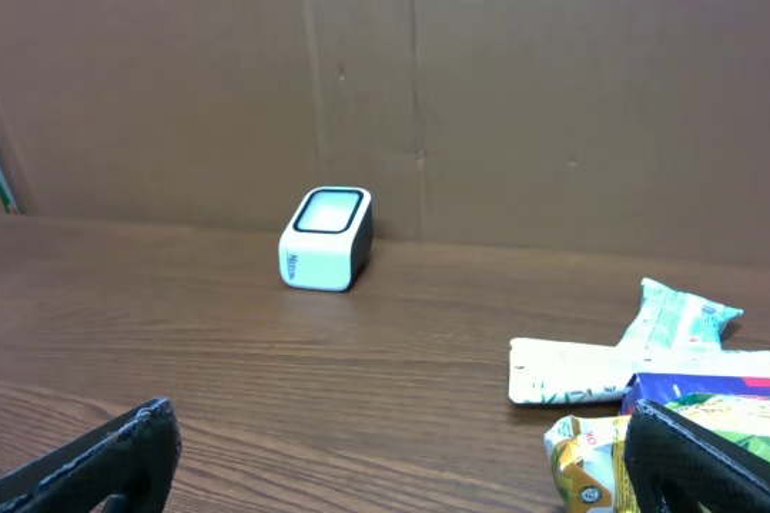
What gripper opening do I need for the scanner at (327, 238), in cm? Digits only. 11.3
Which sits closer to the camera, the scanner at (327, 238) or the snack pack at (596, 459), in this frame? snack pack
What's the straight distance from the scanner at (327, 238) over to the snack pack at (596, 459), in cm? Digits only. 37.1
